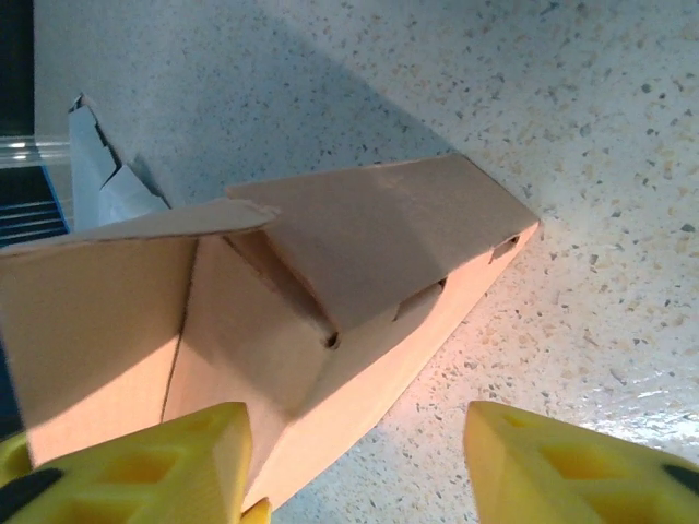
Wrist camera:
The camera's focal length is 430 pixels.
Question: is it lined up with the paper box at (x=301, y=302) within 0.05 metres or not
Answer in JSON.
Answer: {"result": true}

